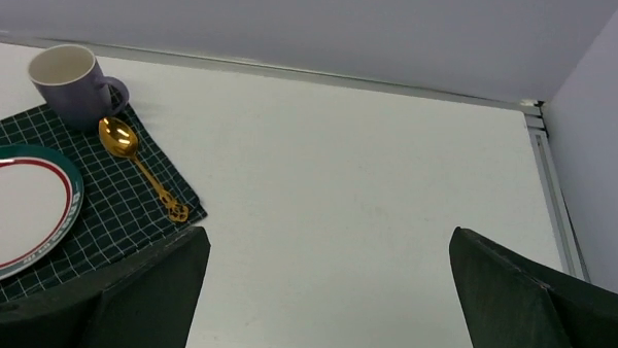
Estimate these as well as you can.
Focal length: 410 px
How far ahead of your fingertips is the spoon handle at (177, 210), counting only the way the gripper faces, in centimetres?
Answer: 22.8
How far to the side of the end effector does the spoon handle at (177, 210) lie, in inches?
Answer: left 7.6
